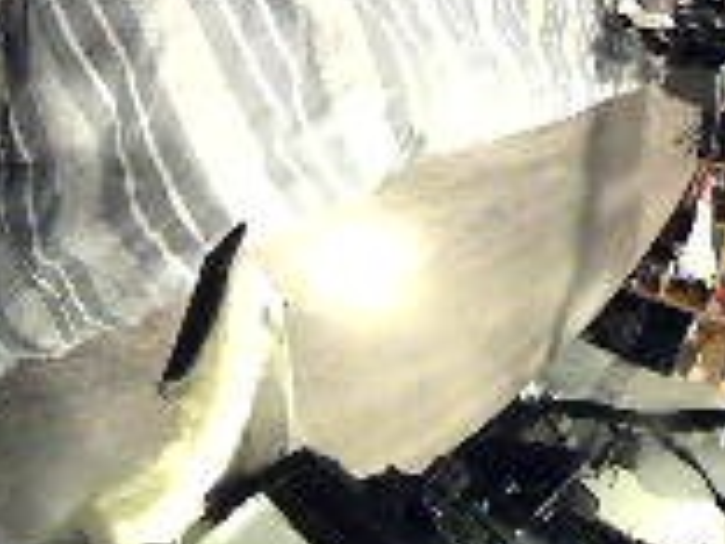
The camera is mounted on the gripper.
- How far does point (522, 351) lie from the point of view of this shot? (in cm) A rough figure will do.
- Maybe 36cm.
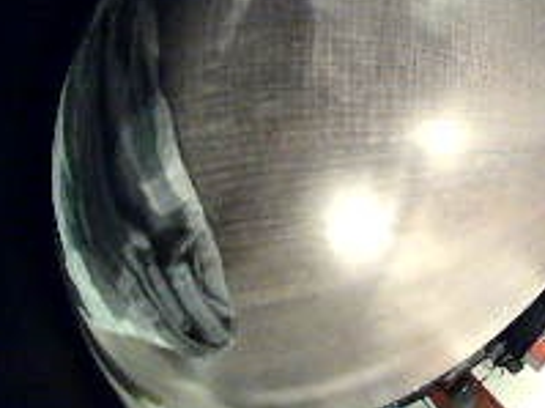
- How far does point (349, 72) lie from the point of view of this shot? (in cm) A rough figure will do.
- Maybe 6cm.
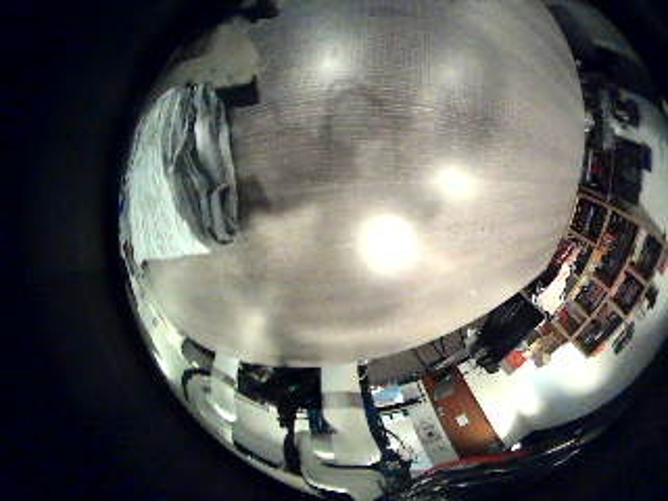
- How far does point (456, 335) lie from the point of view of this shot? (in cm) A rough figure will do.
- Maybe 196cm.
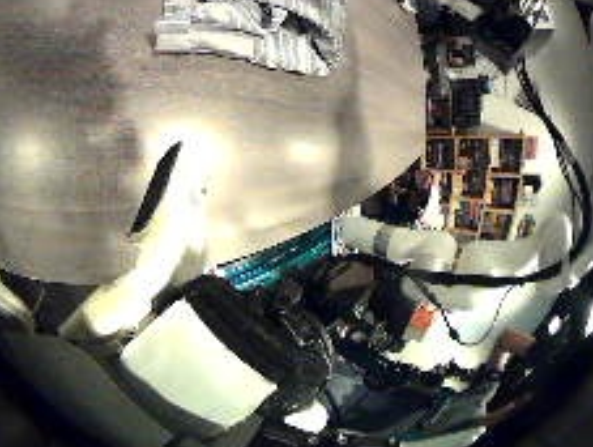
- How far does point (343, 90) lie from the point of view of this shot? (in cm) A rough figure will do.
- Maybe 34cm.
